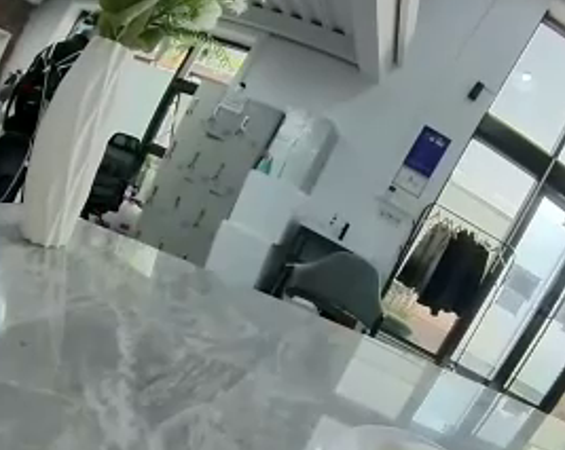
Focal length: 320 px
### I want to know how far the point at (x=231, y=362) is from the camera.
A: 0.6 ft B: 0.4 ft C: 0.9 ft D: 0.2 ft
C

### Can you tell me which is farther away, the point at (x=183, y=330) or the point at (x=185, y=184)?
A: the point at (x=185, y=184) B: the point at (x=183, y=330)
A

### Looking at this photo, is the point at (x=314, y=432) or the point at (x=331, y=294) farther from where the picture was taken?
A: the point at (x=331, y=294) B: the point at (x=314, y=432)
A

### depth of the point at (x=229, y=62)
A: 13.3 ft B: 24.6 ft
A

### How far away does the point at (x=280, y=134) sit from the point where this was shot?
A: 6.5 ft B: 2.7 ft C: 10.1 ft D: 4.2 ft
C

